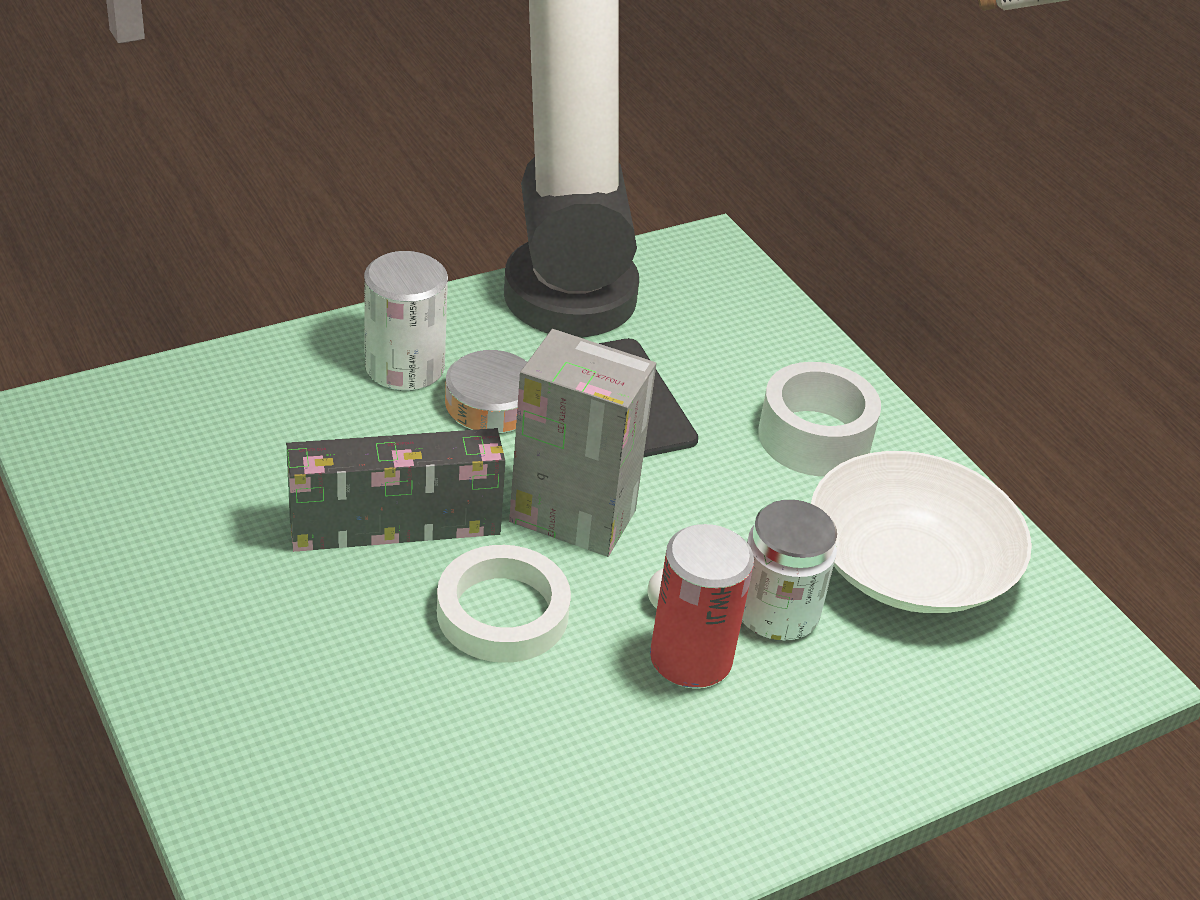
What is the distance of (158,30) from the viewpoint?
3371mm

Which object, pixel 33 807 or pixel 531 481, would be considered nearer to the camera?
pixel 531 481

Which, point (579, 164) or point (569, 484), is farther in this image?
point (579, 164)

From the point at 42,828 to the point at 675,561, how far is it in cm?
106.8

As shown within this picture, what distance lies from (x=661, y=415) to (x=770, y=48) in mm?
2154

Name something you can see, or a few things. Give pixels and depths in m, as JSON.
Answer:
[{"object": "box", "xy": [580, 441], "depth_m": 1.358}]

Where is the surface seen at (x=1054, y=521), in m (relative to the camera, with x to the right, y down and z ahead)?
(0.674, 0.106, 2.524)

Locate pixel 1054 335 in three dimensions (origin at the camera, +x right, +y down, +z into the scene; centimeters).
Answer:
(76.7, -19.3, 287.1)

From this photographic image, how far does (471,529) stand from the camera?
142.4 cm

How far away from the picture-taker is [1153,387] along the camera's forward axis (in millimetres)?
2788

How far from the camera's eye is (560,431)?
4.461 feet

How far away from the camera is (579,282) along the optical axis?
1611 millimetres

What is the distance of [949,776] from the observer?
1.285 metres

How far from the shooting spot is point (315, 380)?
1.564 meters

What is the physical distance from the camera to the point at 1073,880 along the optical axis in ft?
6.723

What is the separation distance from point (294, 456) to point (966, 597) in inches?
22.16

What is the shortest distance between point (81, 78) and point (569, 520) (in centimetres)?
216.9

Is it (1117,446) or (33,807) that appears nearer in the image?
(33,807)
